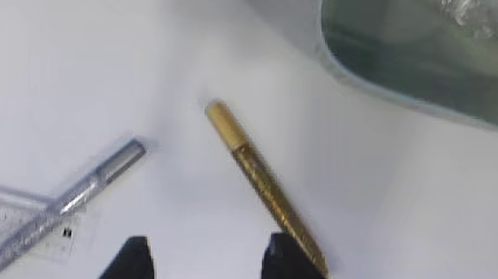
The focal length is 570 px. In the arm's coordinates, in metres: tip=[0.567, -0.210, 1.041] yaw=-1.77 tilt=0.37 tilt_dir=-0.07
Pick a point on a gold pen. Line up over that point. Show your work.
Gold pen: at (262, 183)
Going straight down, the gripper lands at: (216, 149)
Offset right in the image ≈ 0.029 m
Offset up in the image ≈ -0.021 m
Image right, in the arm's axes = (cos(yaw), sin(yaw)) = (cos(-1.77), sin(-1.77)) = (-0.198, -0.980)
Image up, in the arm's axes = (-sin(yaw), cos(yaw)) = (0.980, -0.198)
Move = offset right · image right + offset up · image up = 0.029 · (-0.198, -0.980) + (-0.021) · (0.980, -0.198) = (-0.026, -0.024) m
Target = tip + move = (0.567, -0.210) + (-0.026, -0.024) = (0.541, -0.234) m
Length of the move = √((-0.026)² + (-0.024)²) = 0.035 m
Lined up before moving (within 0.02 m)? 0.035 ≥ 0.02, so no
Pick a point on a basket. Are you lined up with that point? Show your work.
Basket: at (442, 0)
Going straight down, the gripper lands at: (216, 149)
Offset right in the image ≈ 0.142 m
Offset up in the image ≈ 0.094 m
Image right, in the arm's axes = (cos(yaw), sin(yaw)) = (cos(-1.77), sin(-1.77)) = (-0.198, -0.980)
Image up, in the arm's axes = (-sin(yaw), cos(yaw)) = (0.980, -0.198)
Move = offset right · image right + offset up · image up = 0.142 · (-0.198, -0.980) + 0.094 · (0.980, -0.198) = (0.064, -0.158) m
Target = tip + move = (0.567, -0.210) + (0.064, -0.158) = (0.631, -0.368) m
Length of the move = √(0.064² + (-0.158)²) = 0.170 m
Lined up (within 0.02 m)? 0.170 ≥ 0.02, so no
